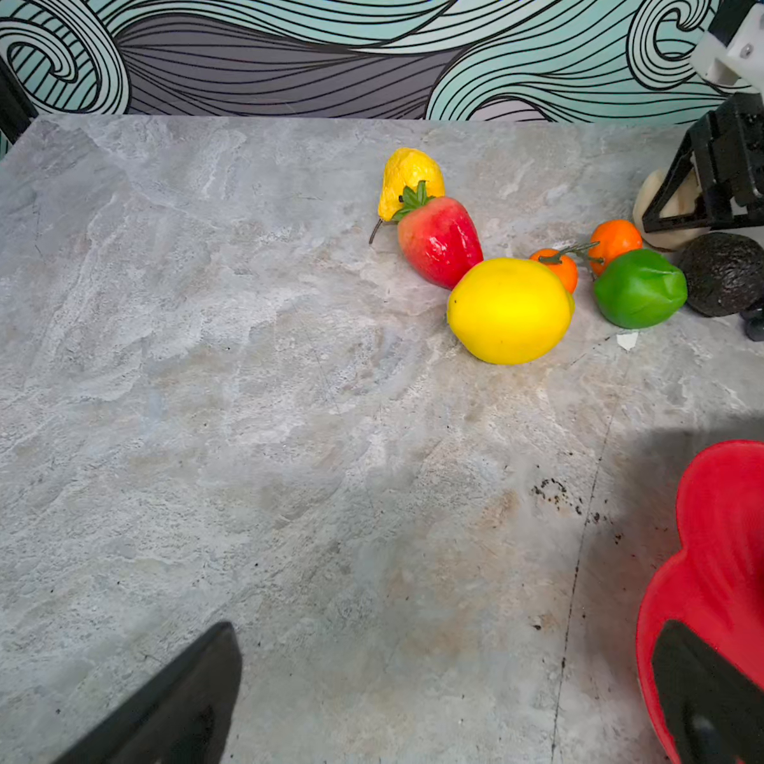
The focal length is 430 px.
In the tool frame, what's the up-or-down component of the offset to the pale pear located at (670, 236) from the tool axis? Tell me briefly.
=> Roughly 4 cm up.
How far must the end effector move forward until its tips are level with the pale pear located at (670, 236)? Tell me briefly.
=> Something like 31 cm.
Is the dark avocado located at (723, 274) on the left or right of the gripper as seen in the photo? Answer in a sentence.
=> For the dark avocado located at (723, 274), it's right.
Would the dark avocado located at (723, 274) remain out ahead of the end effector after it moves 35 cm forward? (Y/N)
=> N
Right or left: which way to slide the gripper toward the pale pear located at (670, 236)? Answer in a sentence.
=> Pretty sure it's right.
